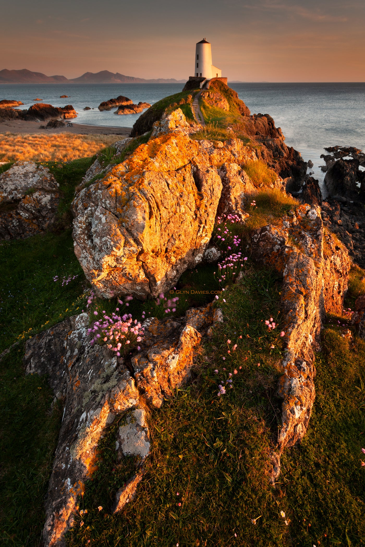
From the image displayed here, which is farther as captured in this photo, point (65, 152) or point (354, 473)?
point (65, 152)

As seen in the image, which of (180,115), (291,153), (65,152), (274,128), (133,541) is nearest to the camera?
(133,541)

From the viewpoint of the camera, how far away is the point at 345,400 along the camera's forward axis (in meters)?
5.07

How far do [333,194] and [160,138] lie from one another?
28.0 meters

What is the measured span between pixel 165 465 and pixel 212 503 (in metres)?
0.85

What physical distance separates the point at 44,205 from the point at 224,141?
29.7ft

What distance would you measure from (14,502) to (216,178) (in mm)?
8453

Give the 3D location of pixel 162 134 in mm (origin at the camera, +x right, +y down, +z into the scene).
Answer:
(-645, -4499, 8039)

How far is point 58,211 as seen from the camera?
38.4 feet

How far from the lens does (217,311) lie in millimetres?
5730

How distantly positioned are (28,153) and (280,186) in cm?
2569

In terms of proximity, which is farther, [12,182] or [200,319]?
[12,182]

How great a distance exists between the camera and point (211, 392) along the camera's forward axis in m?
4.68

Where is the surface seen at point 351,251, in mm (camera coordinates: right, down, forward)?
(10507, -1385, 15445)

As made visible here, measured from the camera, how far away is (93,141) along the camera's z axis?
3916 cm

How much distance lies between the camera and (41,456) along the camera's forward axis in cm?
470

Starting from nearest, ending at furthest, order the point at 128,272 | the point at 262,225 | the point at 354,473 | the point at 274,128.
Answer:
1. the point at 354,473
2. the point at 128,272
3. the point at 262,225
4. the point at 274,128

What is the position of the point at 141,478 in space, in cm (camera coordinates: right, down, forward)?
(-63, 318, 385)

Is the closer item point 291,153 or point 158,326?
point 158,326

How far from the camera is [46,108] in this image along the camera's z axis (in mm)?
76625

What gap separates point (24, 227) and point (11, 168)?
11.1 feet

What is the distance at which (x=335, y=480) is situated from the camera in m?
4.05

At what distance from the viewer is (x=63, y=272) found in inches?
356
